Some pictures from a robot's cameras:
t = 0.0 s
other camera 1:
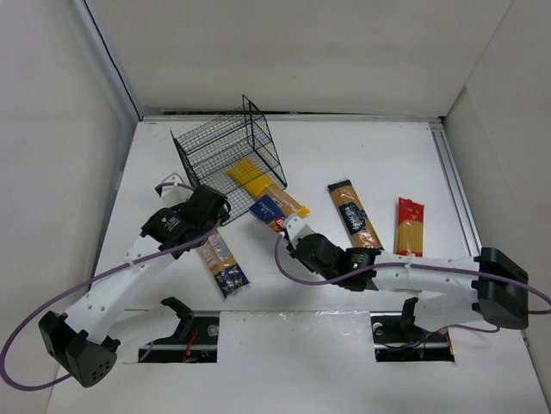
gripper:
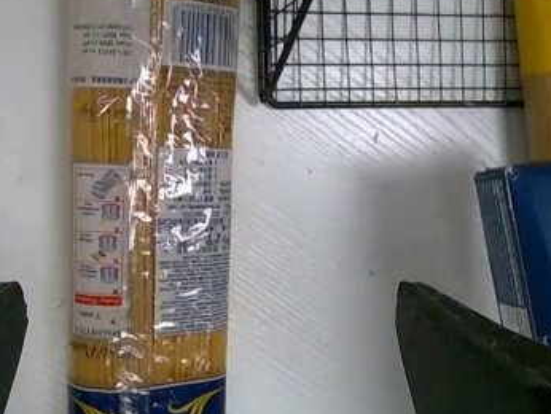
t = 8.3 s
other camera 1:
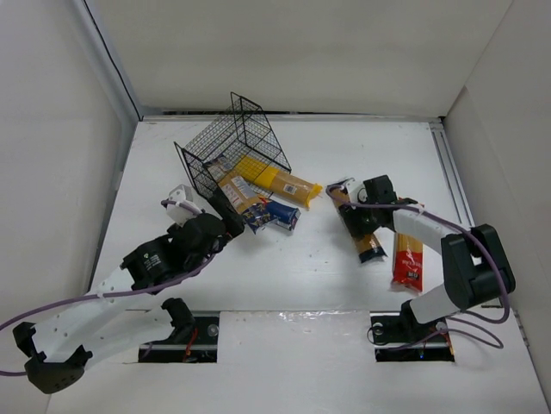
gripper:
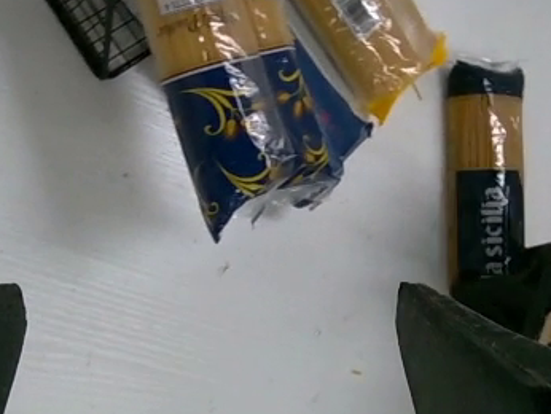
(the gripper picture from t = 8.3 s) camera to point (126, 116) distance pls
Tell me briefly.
The range from the camera to point (126, 116) is 35.8 cm.
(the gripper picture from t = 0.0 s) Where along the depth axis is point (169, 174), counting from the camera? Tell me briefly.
The camera is separated from point (169, 174) by 28.0 cm.
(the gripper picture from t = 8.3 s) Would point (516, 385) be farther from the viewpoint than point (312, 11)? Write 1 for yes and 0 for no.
0
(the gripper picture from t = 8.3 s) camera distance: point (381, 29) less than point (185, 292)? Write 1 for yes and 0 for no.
0
